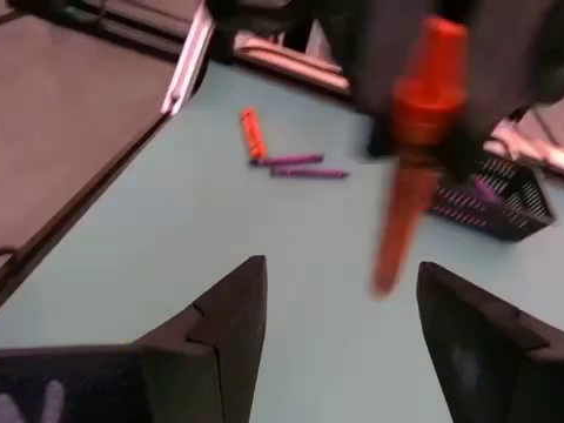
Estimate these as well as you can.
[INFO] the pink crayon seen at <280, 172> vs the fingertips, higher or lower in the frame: Higher.
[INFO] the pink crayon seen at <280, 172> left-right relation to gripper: Left.
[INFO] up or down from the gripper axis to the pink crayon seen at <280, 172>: Down.
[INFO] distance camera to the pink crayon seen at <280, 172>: 409 millimeters.
